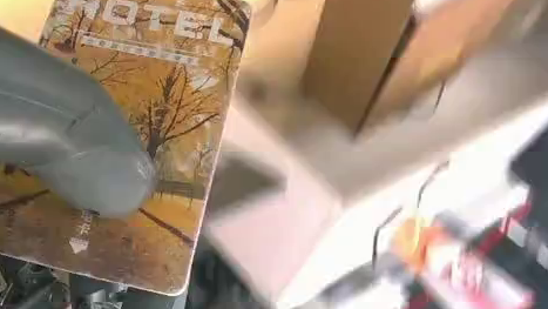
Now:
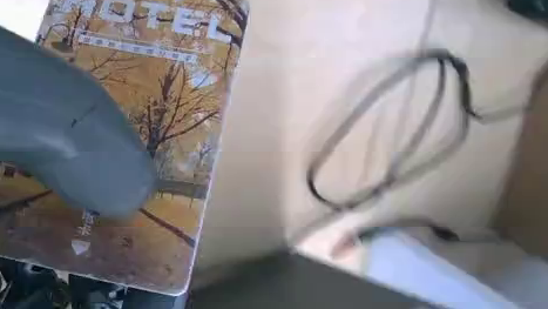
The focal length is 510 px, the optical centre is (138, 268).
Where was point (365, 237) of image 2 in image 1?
hidden
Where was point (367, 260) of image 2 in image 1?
hidden
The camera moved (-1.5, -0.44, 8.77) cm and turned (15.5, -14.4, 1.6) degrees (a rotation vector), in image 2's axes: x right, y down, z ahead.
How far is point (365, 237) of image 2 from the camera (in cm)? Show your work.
In image 1: hidden, so can't triangulate
Estimated depth ≈ 55.0 cm
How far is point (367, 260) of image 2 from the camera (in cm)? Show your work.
In image 1: hidden, so can't triangulate
Estimated depth ≈ 57.2 cm
